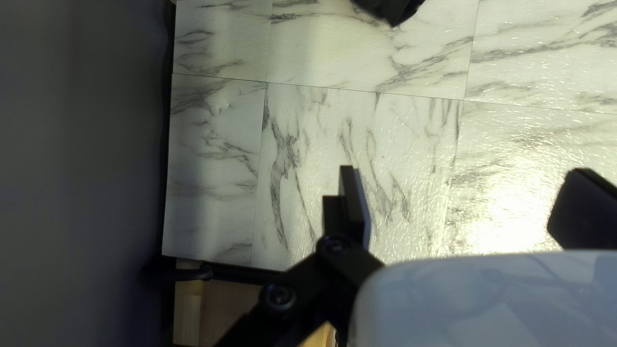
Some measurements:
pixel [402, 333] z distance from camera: 6.4 cm
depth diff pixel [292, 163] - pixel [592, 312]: 50.3 cm
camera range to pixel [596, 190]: 12.4 cm
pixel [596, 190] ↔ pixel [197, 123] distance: 54.3 cm
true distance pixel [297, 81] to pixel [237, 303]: 39.2 cm
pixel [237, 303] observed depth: 61.1 cm
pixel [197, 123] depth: 57.3 cm
